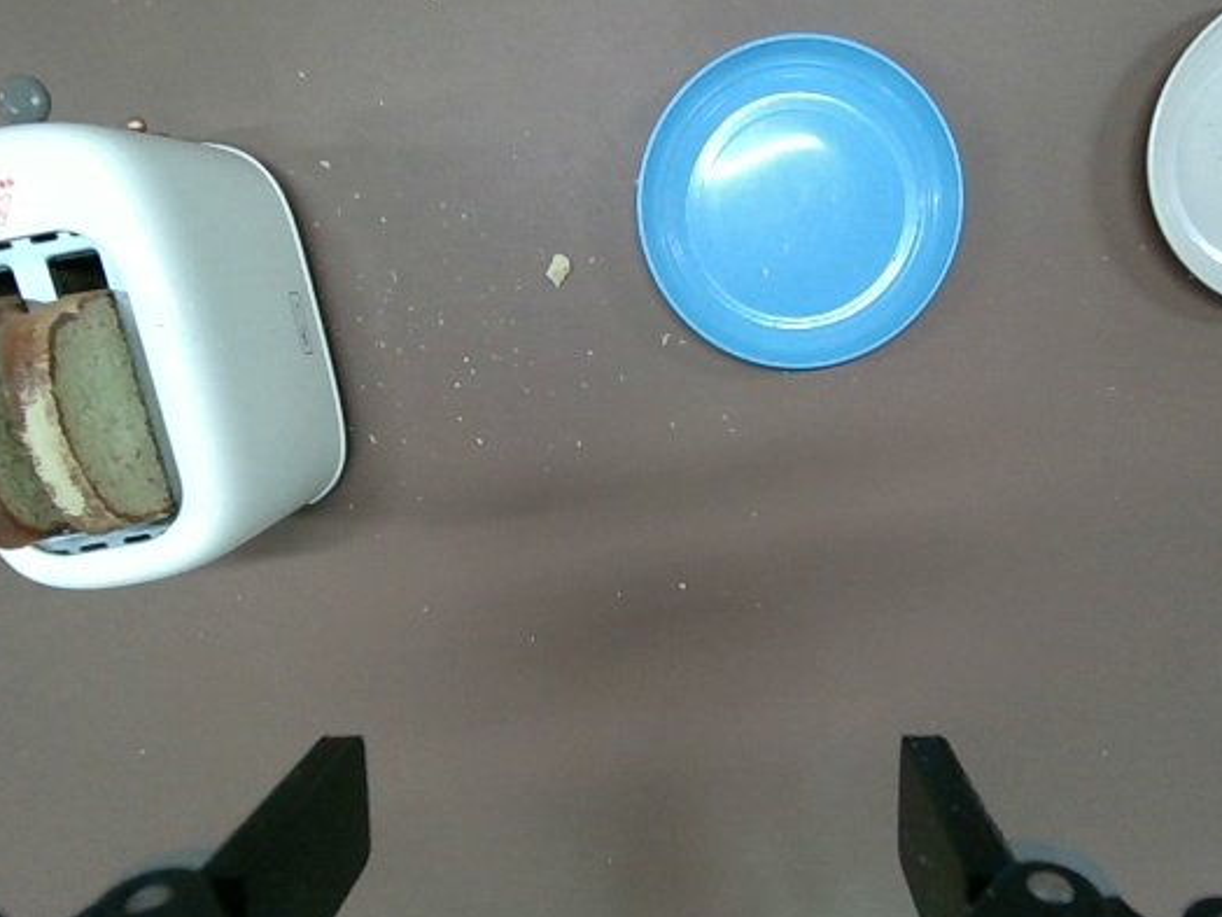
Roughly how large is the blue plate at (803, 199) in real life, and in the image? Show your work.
True size ≈ 19.9 cm
Edge pixels: (799, 36), (799, 367)
Size in the image = 367 - 36 = 331 px
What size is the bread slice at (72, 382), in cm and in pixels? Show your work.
True size ≈ 10.1 cm
Edge pixels: (49, 304), (115, 527)
Size in the image = √((115 - 49)² + (527 - 304)²) = 233 px
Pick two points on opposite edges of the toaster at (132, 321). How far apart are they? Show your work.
True size ≈ 21.2 cm
Edge pixels: (83, 125), (193, 564)
Size in the image = √((193 - 83)² + (564 - 125)²) = 453 px
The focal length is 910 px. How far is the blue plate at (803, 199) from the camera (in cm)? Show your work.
Distance from the camera = focal length × true size / size in the image = 910 × 19.9 / 331 = 54.7 cm
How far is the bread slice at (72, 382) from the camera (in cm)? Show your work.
Distance from the camera = focal length × true size / size in the image = 910 × 10.1 / 233 = 39.4 cm
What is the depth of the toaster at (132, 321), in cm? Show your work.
Distance from the camera = focal length × true size / size in the image = 910 × 21.2 / 453 = 42.6 cm
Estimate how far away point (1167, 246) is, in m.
0.58
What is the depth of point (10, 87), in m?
0.55
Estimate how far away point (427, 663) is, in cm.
62.4
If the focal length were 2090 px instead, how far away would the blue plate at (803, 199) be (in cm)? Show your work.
Distance from the camera = focal length × true size / size in the image = 2090 × 19.9 / 331 = 125.7 cm
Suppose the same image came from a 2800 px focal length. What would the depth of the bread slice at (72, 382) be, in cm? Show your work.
Distance from the camera = focal length × true size / size in the image = 2800 × 10.1 / 233 = 121.4 cm
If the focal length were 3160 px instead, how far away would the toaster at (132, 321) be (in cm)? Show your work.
Distance from the camera = focal length × true size / size in the image = 3160 × 21.2 / 453 = 147.9 cm
